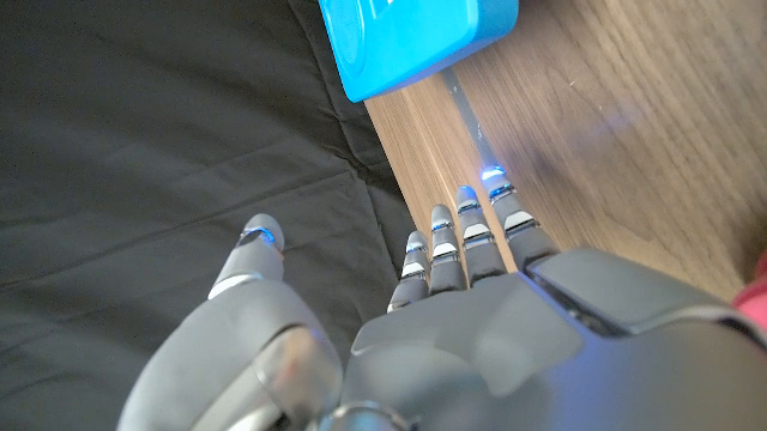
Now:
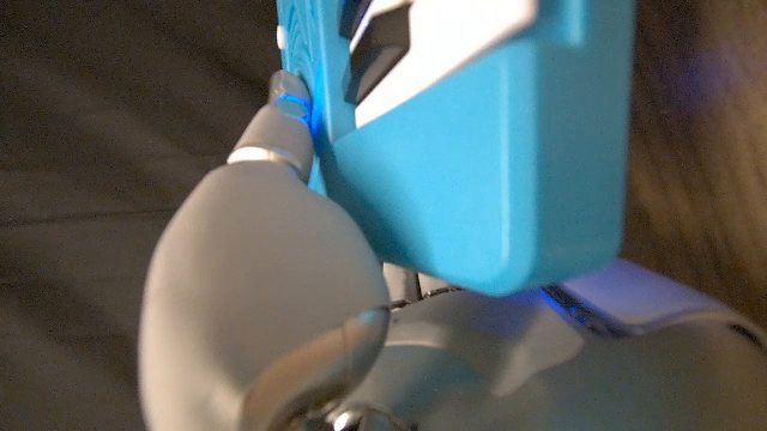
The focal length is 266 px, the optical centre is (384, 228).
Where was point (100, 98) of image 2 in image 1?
[118, 138]
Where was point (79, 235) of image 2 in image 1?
[134, 259]
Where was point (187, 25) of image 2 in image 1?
[174, 53]
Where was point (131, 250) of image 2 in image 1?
[180, 261]
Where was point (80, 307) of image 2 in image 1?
[153, 318]
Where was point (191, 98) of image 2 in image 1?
[195, 117]
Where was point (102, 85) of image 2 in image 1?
[116, 126]
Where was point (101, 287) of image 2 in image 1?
[165, 298]
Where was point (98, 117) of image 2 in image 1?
[121, 155]
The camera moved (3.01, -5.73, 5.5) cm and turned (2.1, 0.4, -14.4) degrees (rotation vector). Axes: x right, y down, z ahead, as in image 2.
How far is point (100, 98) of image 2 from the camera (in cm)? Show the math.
Match in image 1: (118, 138)
Lens distortion: small, but non-square pixels can throw off triangulation
Estimated depth ≈ 46.1 cm
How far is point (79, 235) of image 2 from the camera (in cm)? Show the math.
Match in image 1: (134, 259)
Lens distortion: small
Without the rotation = (134, 259) rotated by (-2.1, -0.4, 14.4) degrees = (129, 205)
Disparity in x = 129 − 79 = 50 px
Pixels from centre = 129 − 384 = -255 px
Depth = (focal length × move right − pixels from centre × move ahead) / disparity = (266 × 3.01 − (-255) × 5.5) / 50 = (800.66 − (-1402.5)) / 50 = 2203.16 / 50 = 44.1 cm
